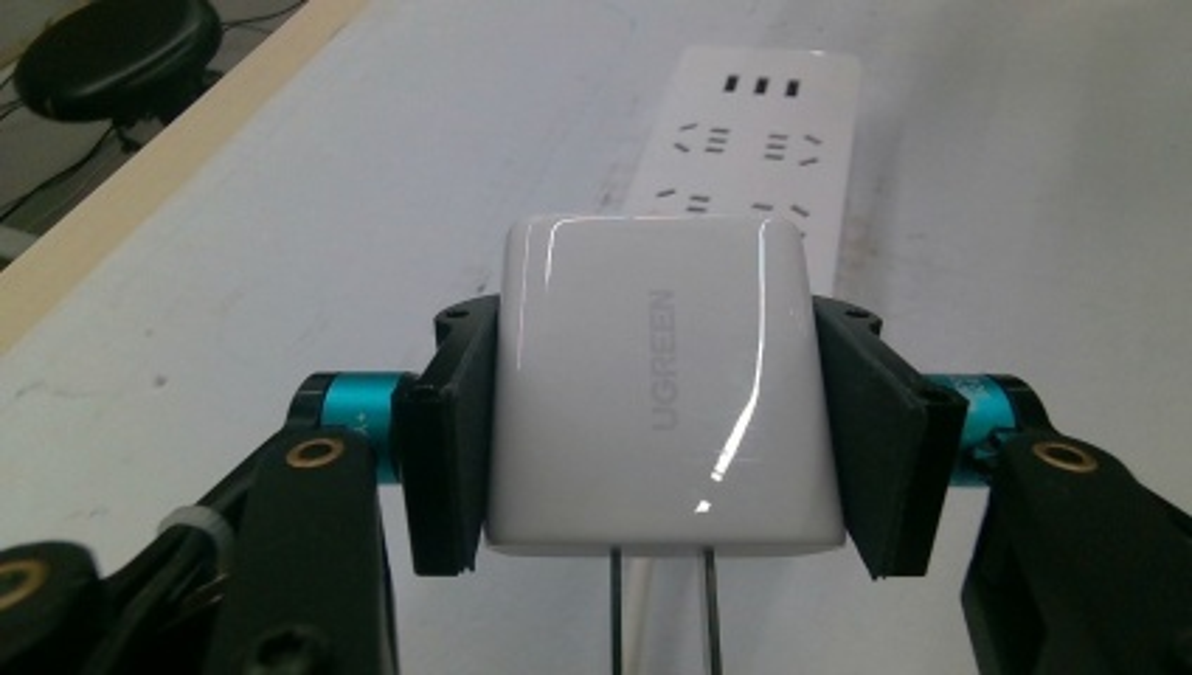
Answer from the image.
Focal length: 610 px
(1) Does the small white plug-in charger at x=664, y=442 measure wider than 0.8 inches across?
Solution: Yes
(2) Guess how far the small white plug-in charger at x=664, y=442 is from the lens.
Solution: About 3.4 inches
